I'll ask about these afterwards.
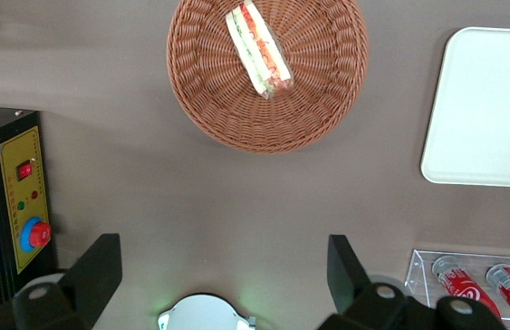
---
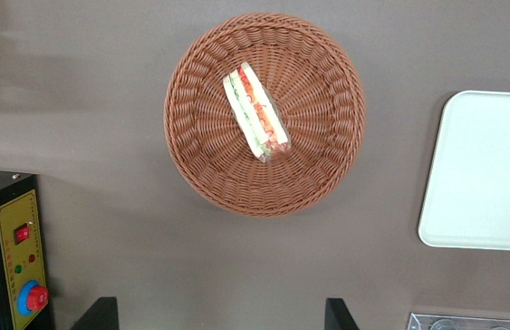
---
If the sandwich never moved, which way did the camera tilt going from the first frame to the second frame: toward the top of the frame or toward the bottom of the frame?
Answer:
toward the top of the frame
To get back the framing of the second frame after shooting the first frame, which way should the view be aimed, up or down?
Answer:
up
